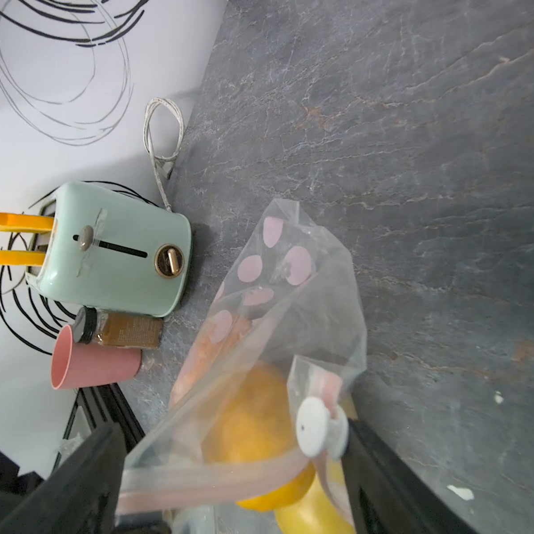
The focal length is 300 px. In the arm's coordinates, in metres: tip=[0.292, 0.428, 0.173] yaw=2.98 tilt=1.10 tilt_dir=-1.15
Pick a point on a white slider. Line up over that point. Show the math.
White slider: at (314, 427)
Spot straight below the gripper: (408, 415)
Error right in the picture ≈ 0.024 m, ignoring height (the point only appears left of the landing spot because of the viewpoint)
Error up in the picture ≈ 0.003 m
Picture right, in the arm's axes = (cos(yaw), sin(yaw)) = (cos(2.98), sin(2.98)) = (-0.987, 0.161)
Picture up, in the arm's axes = (-sin(yaw), cos(yaw)) = (-0.161, -0.987)
Move = error right × picture right + error up × picture up = 0.024 × (-0.987, 0.161) + 0.003 × (-0.161, -0.987) = (-0.024, 0.001) m
New position = tip + move = (0.292, 0.428) + (-0.024, 0.001) = (0.268, 0.429) m
Distance to move = √((-0.024)² + 0.001²) = 0.024 m
Lined up to begin with (within 0.02 m)? 0.024 ≥ 0.02, so no
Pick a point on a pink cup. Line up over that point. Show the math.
Pink cup: at (91, 366)
Spot straight below the gripper: (408, 415)
Error right in the picture ≈ -0.342 m
Error up in the picture ≈ 0.040 m
Picture right, in the arm's axes = (cos(yaw), sin(yaw)) = (cos(2.98), sin(2.98)) = (-0.987, 0.161)
Picture up, in the arm's axes = (-sin(yaw), cos(yaw)) = (-0.161, -0.987)
Move = error right × picture right + error up × picture up = -0.342 × (-0.987, 0.161) + 0.040 × (-0.161, -0.987) = (0.331, -0.095) m
New position = tip + move = (0.292, 0.428) + (0.331, -0.095) = (0.623, 0.333) m
Distance to move = √(0.331² + (-0.095)²) = 0.344 m
Lined up to begin with (within 0.02 m)? 0.344 ≥ 0.02, so no
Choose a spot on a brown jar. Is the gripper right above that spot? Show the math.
Brown jar: at (122, 329)
Spot straight below the gripper: (408, 415)
Error right in the picture ≈ -0.301 m
Error up in the picture ≈ 0.080 m
Picture right, in the arm's axes = (cos(yaw), sin(yaw)) = (cos(2.98), sin(2.98)) = (-0.987, 0.161)
Picture up, in the arm's axes = (-sin(yaw), cos(yaw)) = (-0.161, -0.987)
Move = error right × picture right + error up × picture up = -0.301 × (-0.987, 0.161) + 0.080 × (-0.161, -0.987) = (0.284, -0.127) m
New position = tip + move = (0.292, 0.428) + (0.284, -0.127) = (0.576, 0.301) m
Distance to move = √(0.284² + (-0.127)²) = 0.311 m
Lined up (within 0.02 m)? 0.311 ≥ 0.02, so no
